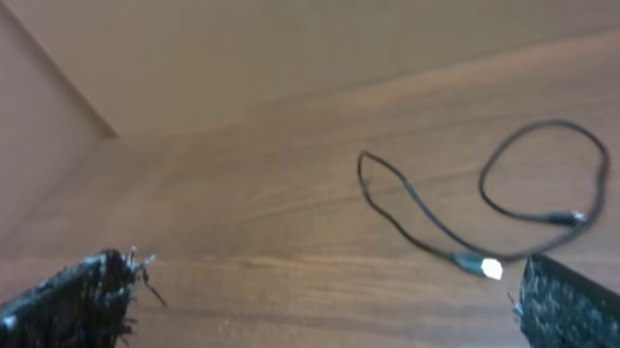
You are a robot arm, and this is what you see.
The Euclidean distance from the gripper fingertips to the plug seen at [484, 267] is 33.5 cm.
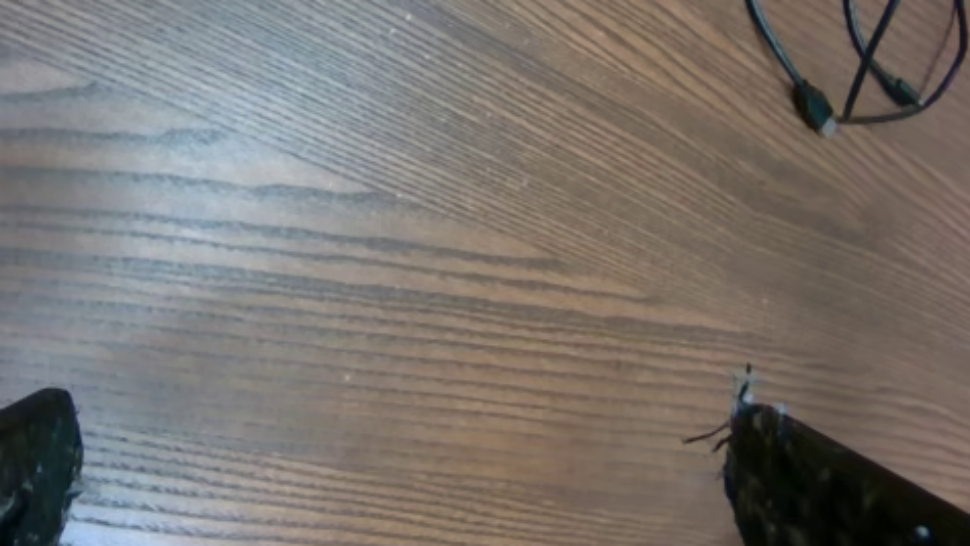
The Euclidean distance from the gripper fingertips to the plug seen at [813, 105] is 41.7 cm.
